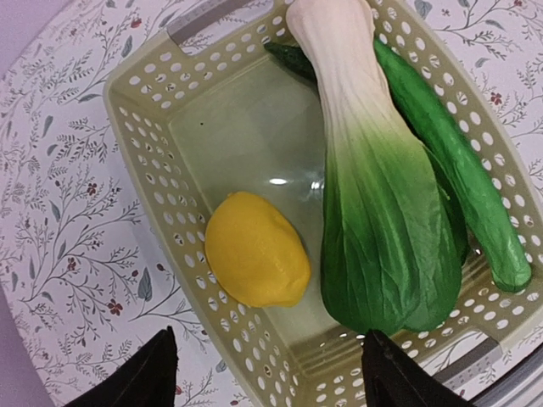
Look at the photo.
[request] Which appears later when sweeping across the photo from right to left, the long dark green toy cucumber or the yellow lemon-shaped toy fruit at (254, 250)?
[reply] the yellow lemon-shaped toy fruit
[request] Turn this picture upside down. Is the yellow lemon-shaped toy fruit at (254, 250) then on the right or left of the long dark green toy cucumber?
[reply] right
